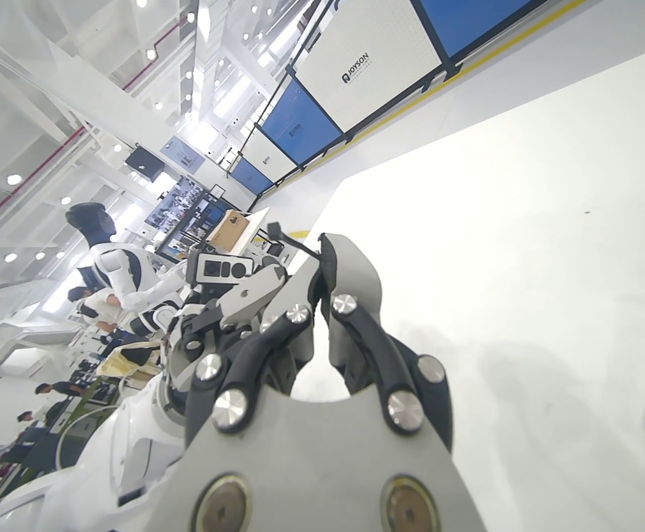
1. What's the range from the camera to the table located at (504, 227), in cm? Number only.
26.4
2. which is deeper the point at (283, 345) or the point at (246, 95)
point at (246, 95)
3. What depth would a depth sensor at the camera report for the point at (541, 402), in cm? Number only.
17.0
4. Tell me the distance from the camera to the point at (441, 400). [cm] Number only.
6.6
5. From where the camera sits, does the point at (305, 103) lie nearer than the point at (224, 228)? (Y/N)
N
6. The point at (211, 83) is how far from the camera, in cm? Number only.
452.6
